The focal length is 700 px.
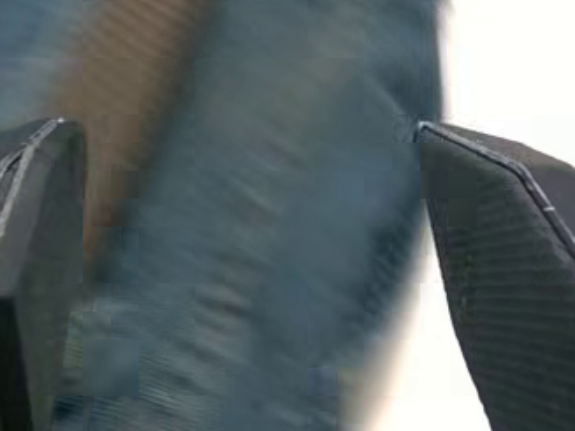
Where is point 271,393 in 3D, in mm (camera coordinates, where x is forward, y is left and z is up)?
(151, 4, -37)

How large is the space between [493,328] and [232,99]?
127 mm

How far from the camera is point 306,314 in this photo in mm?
161

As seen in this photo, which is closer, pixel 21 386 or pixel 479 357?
pixel 21 386

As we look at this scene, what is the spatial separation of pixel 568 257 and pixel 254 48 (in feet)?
0.497

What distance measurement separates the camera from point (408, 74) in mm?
207

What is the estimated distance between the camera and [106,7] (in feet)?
0.676

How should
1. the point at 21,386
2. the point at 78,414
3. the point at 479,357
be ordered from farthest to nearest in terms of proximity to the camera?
1. the point at 78,414
2. the point at 479,357
3. the point at 21,386

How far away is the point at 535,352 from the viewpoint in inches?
2.91

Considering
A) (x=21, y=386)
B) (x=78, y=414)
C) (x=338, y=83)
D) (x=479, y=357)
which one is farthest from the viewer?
(x=338, y=83)

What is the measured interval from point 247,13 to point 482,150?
0.475 feet

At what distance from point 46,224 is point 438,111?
0.507ft

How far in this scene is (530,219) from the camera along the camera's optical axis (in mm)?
74

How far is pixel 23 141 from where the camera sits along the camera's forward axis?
0.075m

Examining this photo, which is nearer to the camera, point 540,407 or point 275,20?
point 540,407

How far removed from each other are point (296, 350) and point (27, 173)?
9.7 cm

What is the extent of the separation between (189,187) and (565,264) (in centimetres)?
12.1

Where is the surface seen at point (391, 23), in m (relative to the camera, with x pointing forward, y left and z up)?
(0.218, -0.032, 0.059)

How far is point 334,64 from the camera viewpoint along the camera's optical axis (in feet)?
0.674

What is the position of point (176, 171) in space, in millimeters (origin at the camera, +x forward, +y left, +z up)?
(180, 29, 11)

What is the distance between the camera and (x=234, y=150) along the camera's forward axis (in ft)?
0.609

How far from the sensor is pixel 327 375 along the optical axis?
0.504 feet

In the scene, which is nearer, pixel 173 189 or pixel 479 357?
pixel 479 357
